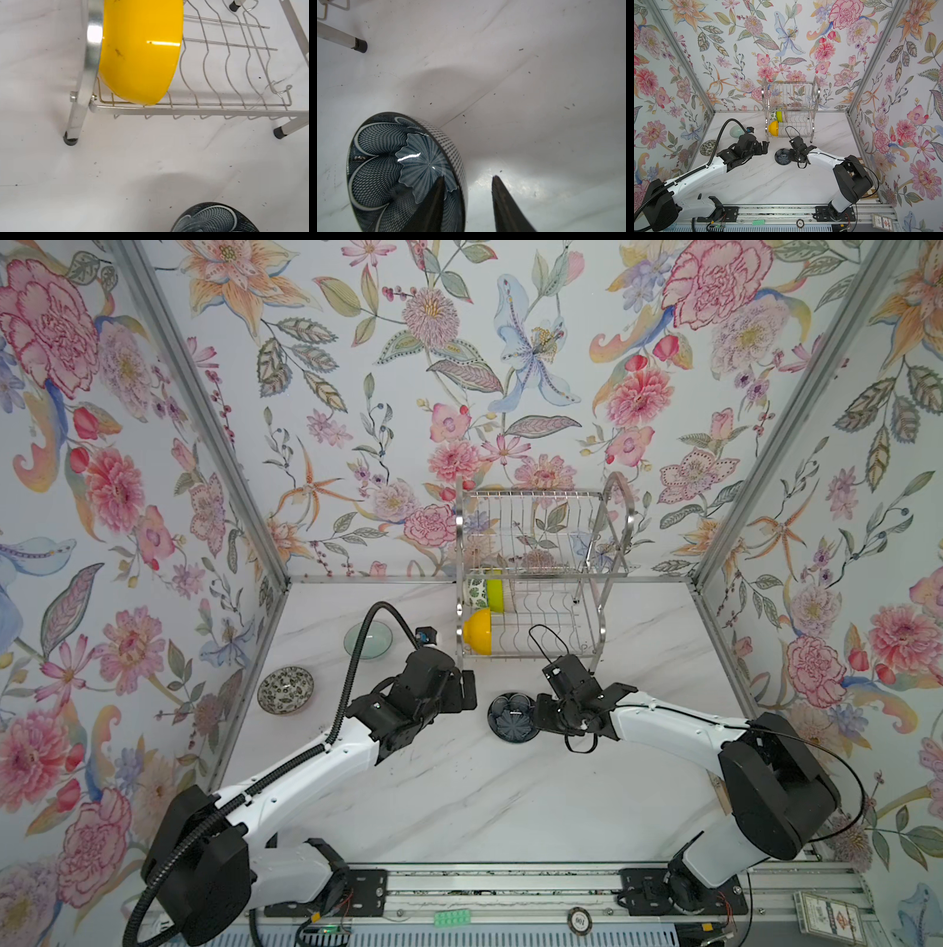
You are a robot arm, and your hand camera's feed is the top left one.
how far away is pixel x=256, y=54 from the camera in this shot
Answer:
48.4 centimeters
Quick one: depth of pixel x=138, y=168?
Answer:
30.0 centimeters
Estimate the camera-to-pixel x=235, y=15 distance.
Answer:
50.8 centimeters
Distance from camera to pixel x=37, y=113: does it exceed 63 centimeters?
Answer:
No
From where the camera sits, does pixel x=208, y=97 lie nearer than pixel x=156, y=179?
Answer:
No
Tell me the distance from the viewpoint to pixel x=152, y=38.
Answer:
20.0 centimeters
